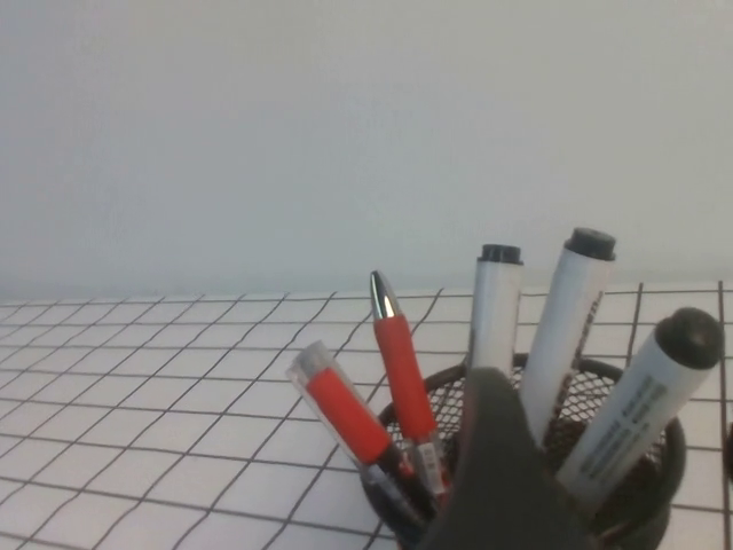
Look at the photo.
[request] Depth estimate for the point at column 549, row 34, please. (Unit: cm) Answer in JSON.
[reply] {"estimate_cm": 43.6}
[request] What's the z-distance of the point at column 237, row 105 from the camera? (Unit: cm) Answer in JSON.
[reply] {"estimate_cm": 54.2}
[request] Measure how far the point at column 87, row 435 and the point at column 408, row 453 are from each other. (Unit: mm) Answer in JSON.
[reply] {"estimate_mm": 337}
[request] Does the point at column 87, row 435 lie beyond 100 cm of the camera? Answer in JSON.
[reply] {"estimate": false}
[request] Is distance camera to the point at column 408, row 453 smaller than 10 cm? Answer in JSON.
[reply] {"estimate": false}
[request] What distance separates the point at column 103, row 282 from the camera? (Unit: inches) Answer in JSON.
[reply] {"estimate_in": 27.9}
